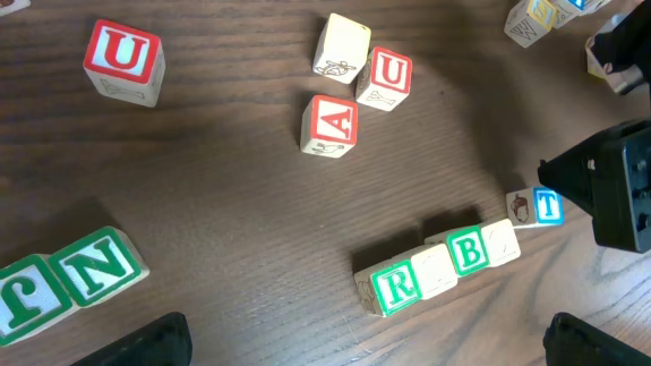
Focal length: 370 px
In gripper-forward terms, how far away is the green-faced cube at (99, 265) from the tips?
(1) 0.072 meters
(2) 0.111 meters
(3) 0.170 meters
(1) 0.072 meters
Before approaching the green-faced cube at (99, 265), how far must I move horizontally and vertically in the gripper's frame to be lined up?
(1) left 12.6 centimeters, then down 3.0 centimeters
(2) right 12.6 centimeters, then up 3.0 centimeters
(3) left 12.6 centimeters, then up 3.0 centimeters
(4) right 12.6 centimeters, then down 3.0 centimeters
(1) left 12.6 centimeters, then down 3.0 centimeters
